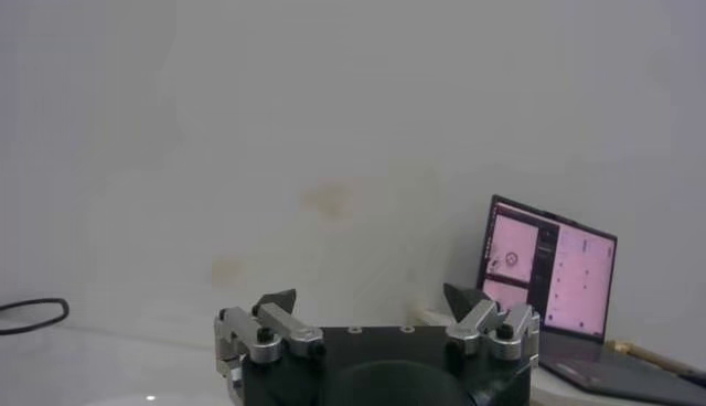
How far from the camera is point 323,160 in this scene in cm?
69.8

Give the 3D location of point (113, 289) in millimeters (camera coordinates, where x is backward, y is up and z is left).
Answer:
(-608, -135, 410)

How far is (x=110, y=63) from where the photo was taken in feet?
2.014

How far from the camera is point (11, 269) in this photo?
1.870 feet

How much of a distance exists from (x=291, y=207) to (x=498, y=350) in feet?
1.854

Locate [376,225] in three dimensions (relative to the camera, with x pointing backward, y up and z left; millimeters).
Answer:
(-732, -32, -42)

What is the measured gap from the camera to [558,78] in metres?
0.840

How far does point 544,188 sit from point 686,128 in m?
0.490

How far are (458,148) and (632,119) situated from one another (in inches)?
20.08

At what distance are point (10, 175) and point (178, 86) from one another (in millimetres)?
299

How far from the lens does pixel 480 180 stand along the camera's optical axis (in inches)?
31.28

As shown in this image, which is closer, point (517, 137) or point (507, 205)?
point (507, 205)

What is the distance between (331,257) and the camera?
0.709m

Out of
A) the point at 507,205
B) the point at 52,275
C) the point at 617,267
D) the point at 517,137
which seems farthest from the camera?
the point at 617,267

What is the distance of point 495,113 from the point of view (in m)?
0.797

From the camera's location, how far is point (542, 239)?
0.747 m

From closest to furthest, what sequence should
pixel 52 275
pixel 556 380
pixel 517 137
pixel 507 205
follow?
pixel 556 380, pixel 52 275, pixel 507 205, pixel 517 137

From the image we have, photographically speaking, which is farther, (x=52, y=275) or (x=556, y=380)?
(x=52, y=275)

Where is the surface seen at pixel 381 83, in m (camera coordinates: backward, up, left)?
(-0.723, 0.252, -0.050)

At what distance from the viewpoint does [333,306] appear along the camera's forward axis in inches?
28.16

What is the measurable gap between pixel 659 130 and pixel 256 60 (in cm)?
101.3

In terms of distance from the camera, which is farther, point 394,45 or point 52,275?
point 394,45

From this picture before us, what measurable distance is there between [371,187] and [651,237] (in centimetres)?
79.6
